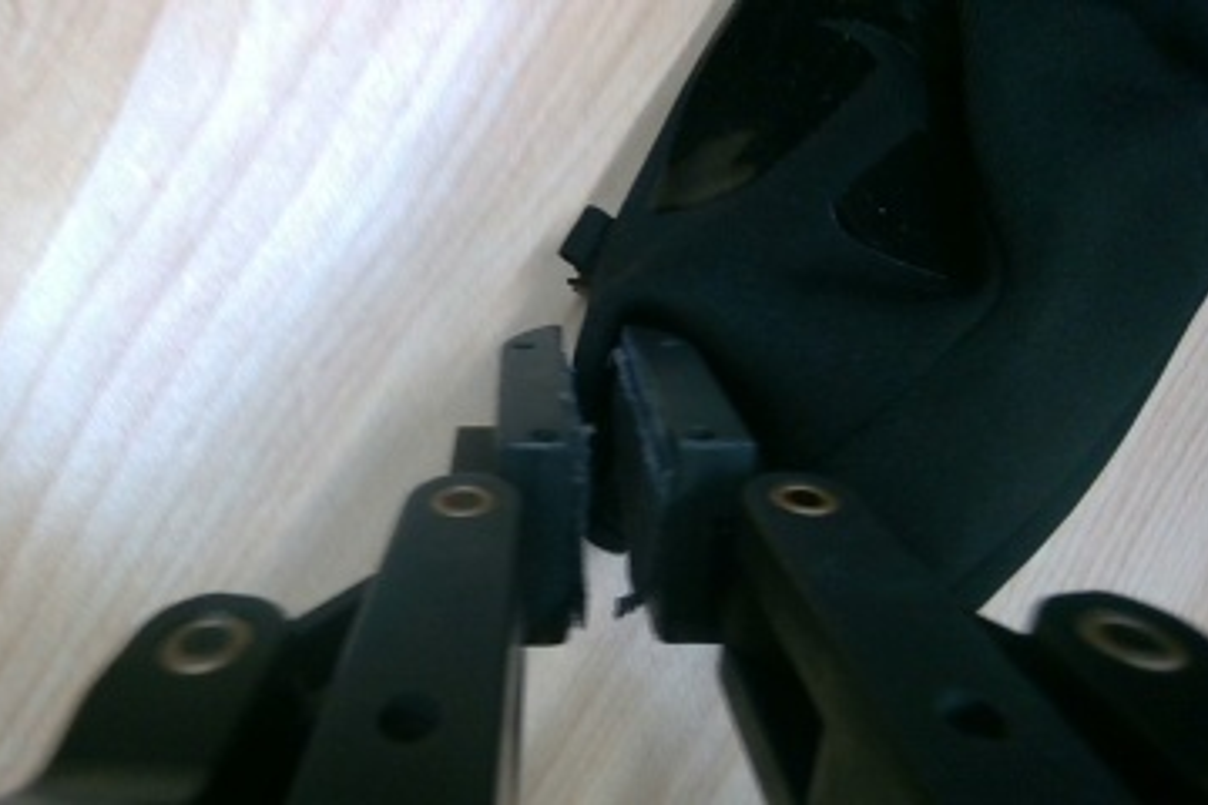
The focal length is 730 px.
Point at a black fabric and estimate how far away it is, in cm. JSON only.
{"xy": [934, 246], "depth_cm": 13.1}
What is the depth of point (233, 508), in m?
0.130
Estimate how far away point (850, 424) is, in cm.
11.6
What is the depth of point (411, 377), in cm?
13.6
